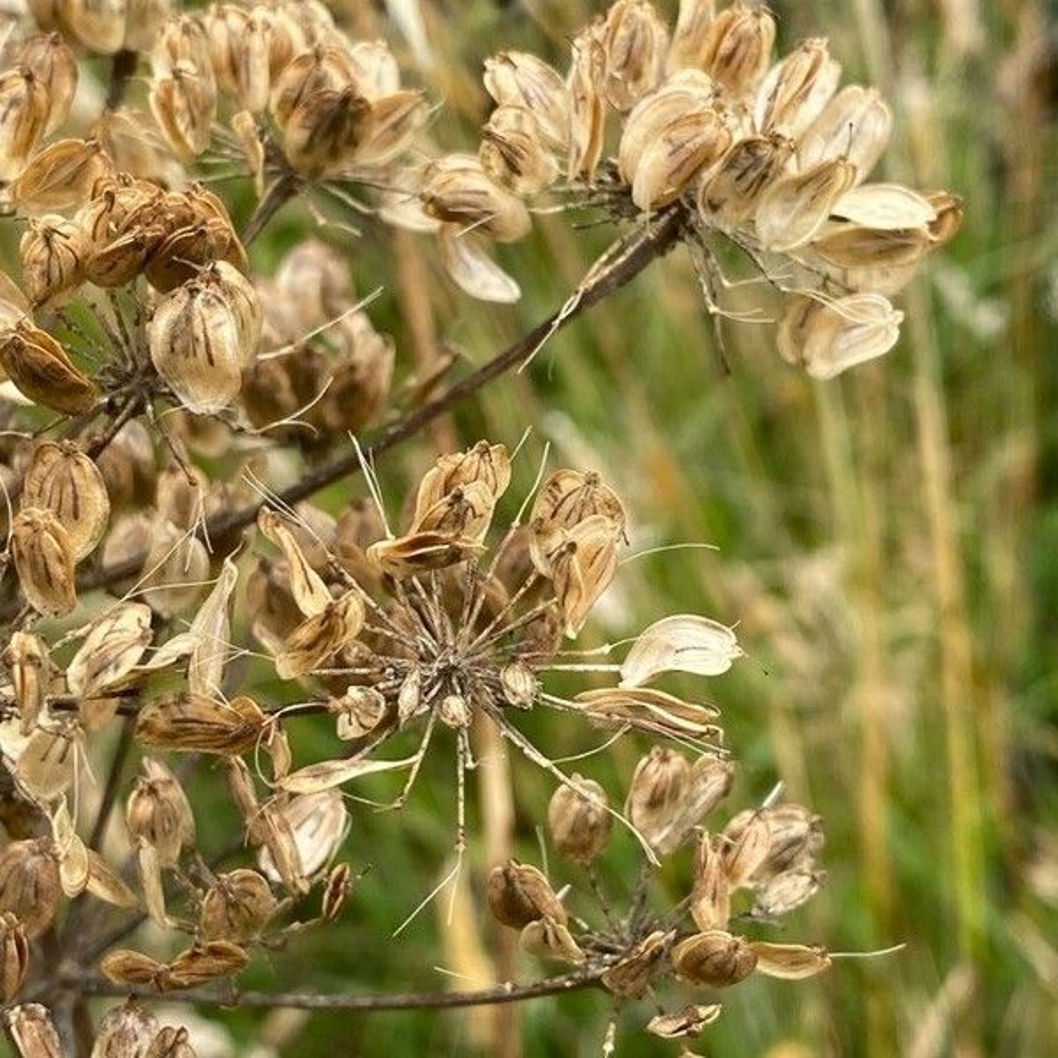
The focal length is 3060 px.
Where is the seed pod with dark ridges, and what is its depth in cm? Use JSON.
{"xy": [44, 561], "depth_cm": 18.6}
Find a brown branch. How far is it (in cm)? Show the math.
Position in the image: (434, 408)
Edges: (0, 614), (683, 223)
Apparent size = √((683 - 0)² + (614 - 223)²) = 787 px
Actual size ≈ 5.5 cm
Distance from the camera = focal length · actual size / apparent size = 3060 · 5.5 / 787 = 21.4 cm
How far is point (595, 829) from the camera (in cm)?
20.6
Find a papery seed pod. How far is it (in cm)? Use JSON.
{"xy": [198, 346], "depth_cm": 19.1}
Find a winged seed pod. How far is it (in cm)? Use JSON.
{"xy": [69, 492], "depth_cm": 18.9}
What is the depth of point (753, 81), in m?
0.21
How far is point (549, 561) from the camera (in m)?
0.19
